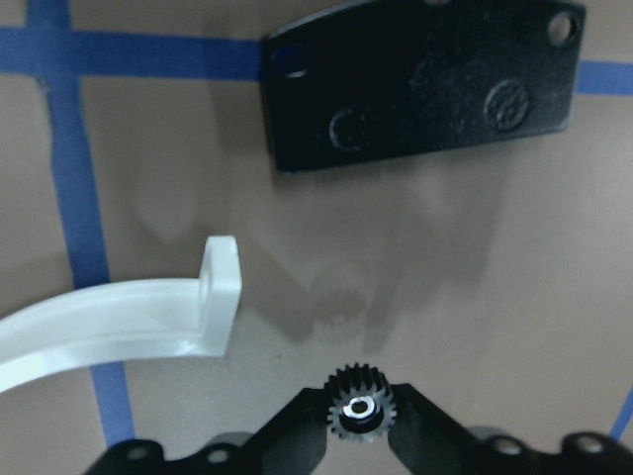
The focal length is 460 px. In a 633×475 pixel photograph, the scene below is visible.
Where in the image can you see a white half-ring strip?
[120,321]

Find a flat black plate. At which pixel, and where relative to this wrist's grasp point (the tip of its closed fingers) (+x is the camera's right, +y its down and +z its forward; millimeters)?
[420, 83], offset (14, -99, -41)

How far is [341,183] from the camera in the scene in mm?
139

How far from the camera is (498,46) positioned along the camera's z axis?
122mm

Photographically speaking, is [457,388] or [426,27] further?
[457,388]

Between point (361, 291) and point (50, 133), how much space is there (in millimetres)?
104

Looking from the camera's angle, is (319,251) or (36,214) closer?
(36,214)

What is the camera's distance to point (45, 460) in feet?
0.52

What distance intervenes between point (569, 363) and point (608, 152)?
102 millimetres

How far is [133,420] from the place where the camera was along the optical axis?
6.34 inches

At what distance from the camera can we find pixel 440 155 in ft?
0.47

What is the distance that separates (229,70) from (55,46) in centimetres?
4.0

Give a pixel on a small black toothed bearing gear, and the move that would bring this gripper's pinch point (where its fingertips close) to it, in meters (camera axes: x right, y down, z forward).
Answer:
[361,412], offset (0.001, -0.004, -0.018)

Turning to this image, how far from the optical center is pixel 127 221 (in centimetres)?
12.8

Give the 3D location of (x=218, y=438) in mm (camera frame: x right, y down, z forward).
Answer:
(-26, 51, 116)

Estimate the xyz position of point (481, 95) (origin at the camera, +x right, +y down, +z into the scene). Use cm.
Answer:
(4.4, -3.9, 12.6)

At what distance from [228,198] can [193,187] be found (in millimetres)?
10

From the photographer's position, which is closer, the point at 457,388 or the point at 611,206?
the point at 611,206

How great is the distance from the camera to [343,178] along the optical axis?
13.8 centimetres

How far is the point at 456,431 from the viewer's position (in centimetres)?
11.5
